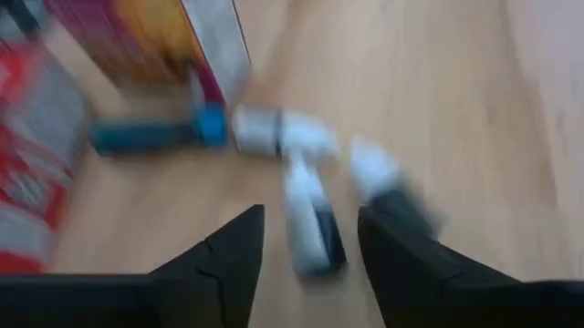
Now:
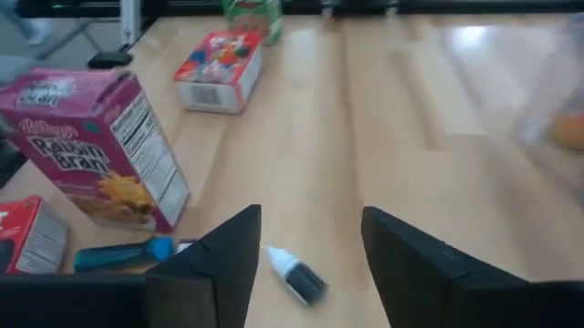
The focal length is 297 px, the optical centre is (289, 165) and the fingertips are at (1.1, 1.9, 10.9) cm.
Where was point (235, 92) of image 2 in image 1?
out of view
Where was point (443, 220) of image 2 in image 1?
out of view
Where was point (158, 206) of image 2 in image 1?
[206, 59]
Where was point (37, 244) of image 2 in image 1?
[44, 113]
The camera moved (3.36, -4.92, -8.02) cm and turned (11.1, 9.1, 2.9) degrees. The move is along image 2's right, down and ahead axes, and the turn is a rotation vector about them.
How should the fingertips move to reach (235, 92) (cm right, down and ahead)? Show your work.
In image 1: out of view, so can't triangulate
Depth by eye ≈ 31.5 cm
Right of the camera = (x - centre x) · depth / focal length = (235 - 289) · 31.5 / 297 = -5.7 cm
Down from the camera = (y - centre y) · depth / focal length = (92 - 165) · 31.5 / 297 = -7.7 cm
Offset = (right, down, depth) - fingertips = (-5.7, -7.7, 31.5) - (1.1, 1.9, 10.9) = (-6.8, -9.6, 20.6) cm
Between the fingers? no
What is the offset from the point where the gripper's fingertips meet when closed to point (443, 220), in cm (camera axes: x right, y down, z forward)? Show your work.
In image 1: out of view, so can't triangulate
Depth by eye ≈ 23.5 cm
Right of the camera = (x - centre x) · depth / focal length = (443 - 289) · 23.5 / 297 = 12.2 cm
Down from the camera = (y - centre y) · depth / focal length = (220 - 165) · 23.5 / 297 = 4.4 cm
Offset = (right, down, depth) - fingertips = (12.2, 4.4, 23.5) - (1.1, 1.9, 10.9) = (11.1, 2.5, 12.6) cm
Between the fingers? no
